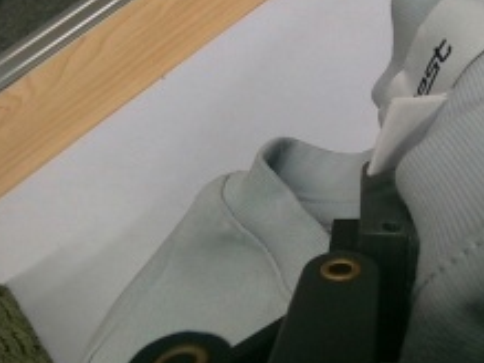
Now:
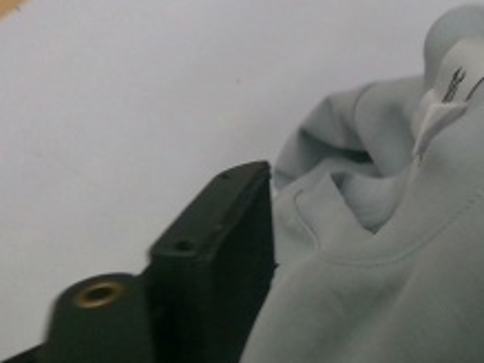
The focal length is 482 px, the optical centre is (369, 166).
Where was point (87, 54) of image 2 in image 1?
[216, 123]
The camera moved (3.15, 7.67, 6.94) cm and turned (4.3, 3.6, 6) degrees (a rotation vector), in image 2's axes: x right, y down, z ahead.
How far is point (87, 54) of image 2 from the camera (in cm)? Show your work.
In image 1: (216, 123)
Lens distortion: small
With the camera's turn undone = (216, 123) rotated by (-4.3, -3.6, -6) degrees = (181, 177)
Parallax in y = 177 - 54 = 123 px
Pixels from centre = 177 - 166 = 11 px
Depth = (focal length * move down - pixels from centre * move ahead) / parallax = (482 * 7.67 - 11 * 6.94) / 123 = (3696.94 - 76.34) / 123 = 3620.6 / 123 = 29.4 cm
